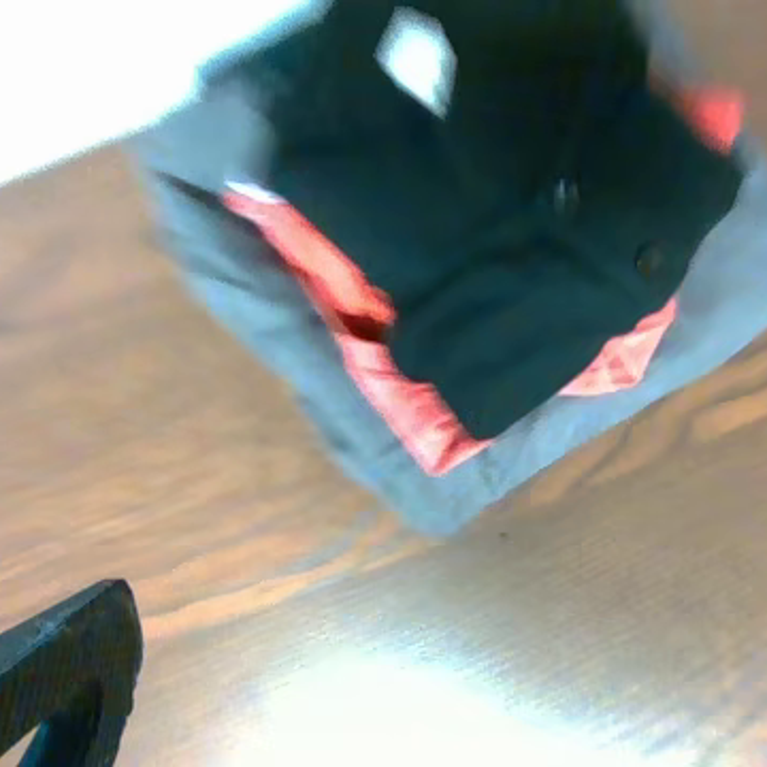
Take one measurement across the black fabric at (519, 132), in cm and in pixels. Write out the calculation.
Real size: about 16.0 cm
Opposite edges: (354, 260), (639, 41)
Size in pixels = sqrt((639 - 354)^2 + (260 - 41)^2) = 359 px
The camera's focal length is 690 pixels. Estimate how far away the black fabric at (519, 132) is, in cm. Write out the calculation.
Distance from the camera = focal length * real size / size in pixels = 690 * 16.0 / 359 = 30.8 cm
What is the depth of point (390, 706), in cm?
42.8
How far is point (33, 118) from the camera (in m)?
0.443
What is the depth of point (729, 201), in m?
0.297
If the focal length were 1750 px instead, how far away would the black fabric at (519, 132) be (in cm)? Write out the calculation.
Distance from the camera = focal length * real size / size in pixels = 1750 * 16.0 / 359 = 78.0 cm
